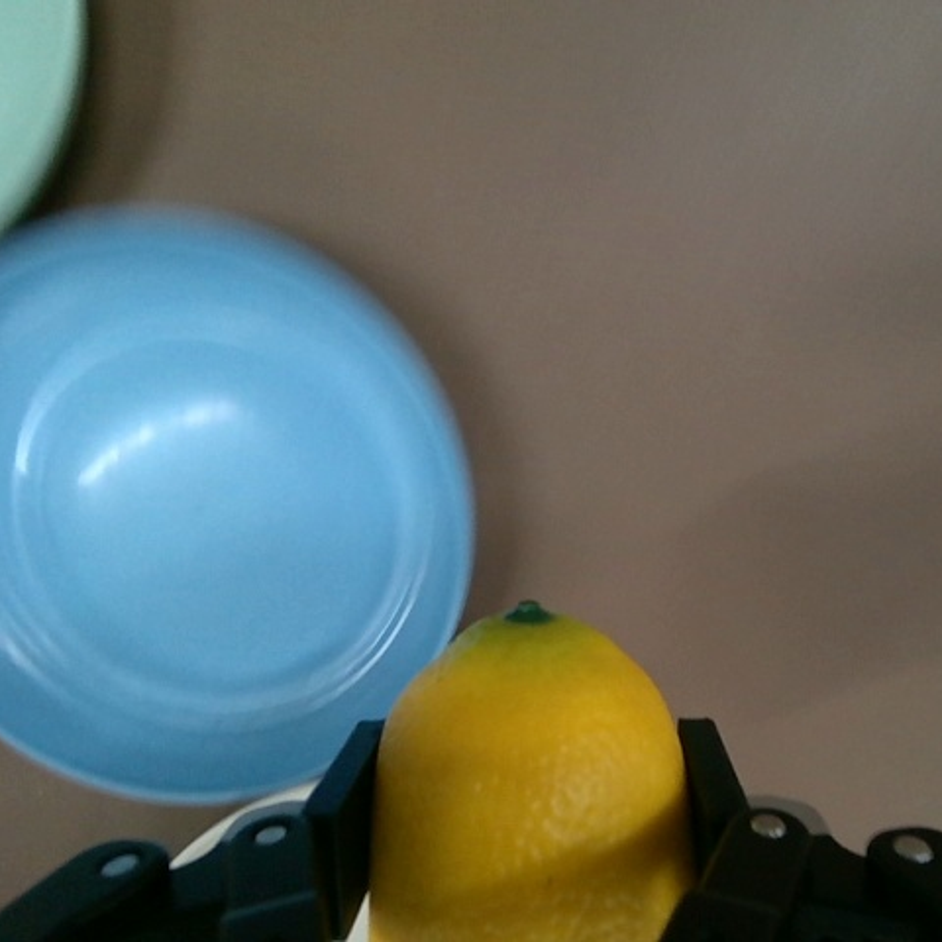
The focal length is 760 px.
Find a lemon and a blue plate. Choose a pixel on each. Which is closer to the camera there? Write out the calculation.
Lemon: at (530, 819), depth ≈ 11.4 cm
Blue plate: at (212, 511), depth ≈ 26.4 cm
Comparison: 11.4 < 26.4
Closer to the camera: lemon
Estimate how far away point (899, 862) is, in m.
0.101
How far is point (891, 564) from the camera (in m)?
0.279
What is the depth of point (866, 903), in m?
0.102
